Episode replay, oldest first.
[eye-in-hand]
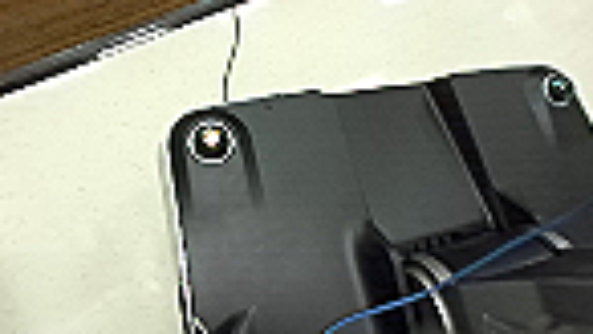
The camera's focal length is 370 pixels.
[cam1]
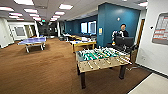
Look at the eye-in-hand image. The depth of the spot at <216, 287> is 0.412 m.
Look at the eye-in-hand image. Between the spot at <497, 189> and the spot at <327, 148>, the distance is 0.249 m.
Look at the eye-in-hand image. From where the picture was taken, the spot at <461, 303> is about 0.335 m away.
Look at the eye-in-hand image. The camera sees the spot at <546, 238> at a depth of 0.398 m.
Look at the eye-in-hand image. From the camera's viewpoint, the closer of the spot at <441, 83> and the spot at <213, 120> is the spot at <213, 120>.
